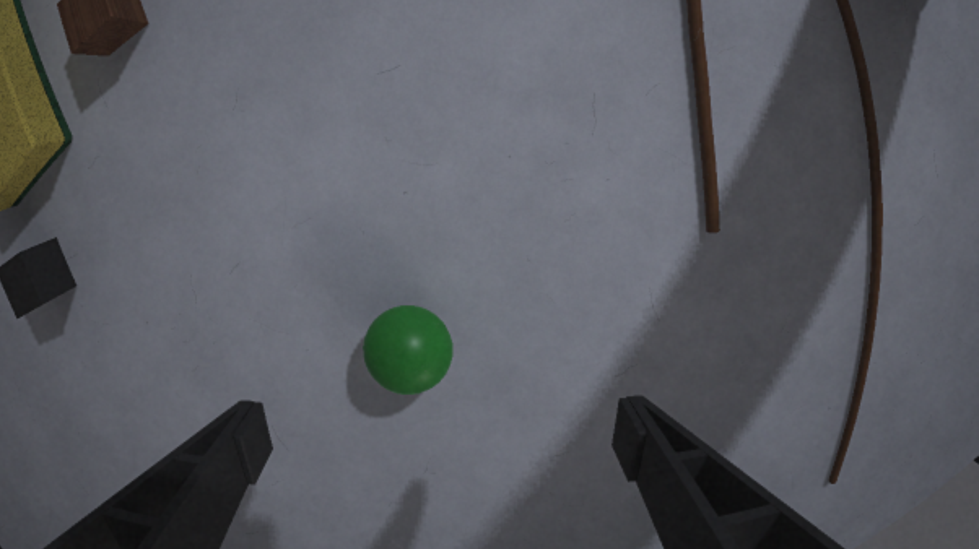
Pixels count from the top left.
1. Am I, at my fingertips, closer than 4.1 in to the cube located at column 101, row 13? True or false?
False.
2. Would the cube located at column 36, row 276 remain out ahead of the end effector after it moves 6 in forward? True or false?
False.
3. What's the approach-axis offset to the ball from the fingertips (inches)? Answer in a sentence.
The ball is 3.1 in ahead.
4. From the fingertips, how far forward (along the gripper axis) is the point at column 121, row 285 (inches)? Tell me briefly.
4.8 in forward.
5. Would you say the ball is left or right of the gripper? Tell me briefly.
Left, as far as I can tell.
